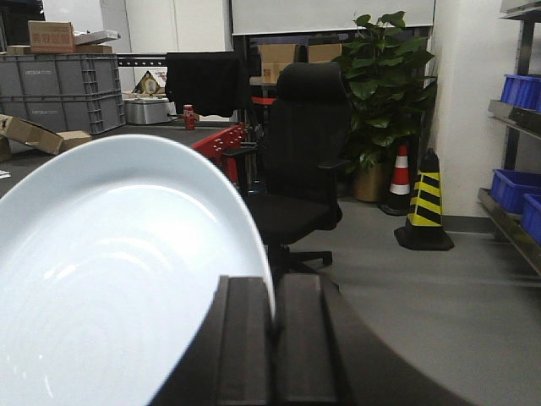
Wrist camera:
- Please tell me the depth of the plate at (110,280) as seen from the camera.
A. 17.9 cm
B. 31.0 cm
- A
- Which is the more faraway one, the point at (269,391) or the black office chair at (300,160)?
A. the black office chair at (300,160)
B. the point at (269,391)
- A
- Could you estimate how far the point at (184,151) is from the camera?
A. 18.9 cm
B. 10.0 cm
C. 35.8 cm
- A
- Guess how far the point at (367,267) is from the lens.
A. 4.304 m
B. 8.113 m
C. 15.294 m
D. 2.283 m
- D
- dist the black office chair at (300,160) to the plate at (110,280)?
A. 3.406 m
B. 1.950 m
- B
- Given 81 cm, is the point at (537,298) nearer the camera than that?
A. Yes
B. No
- B
